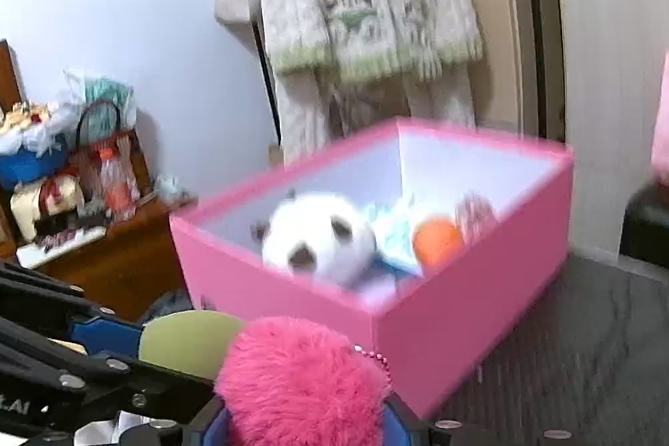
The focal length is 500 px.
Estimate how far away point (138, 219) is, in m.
1.137
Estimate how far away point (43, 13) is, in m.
1.090
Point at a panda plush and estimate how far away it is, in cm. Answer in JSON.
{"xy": [316, 237], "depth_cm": 33.7}
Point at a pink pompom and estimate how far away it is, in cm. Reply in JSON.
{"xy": [302, 400], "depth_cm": 13.1}
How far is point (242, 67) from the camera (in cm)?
152.5
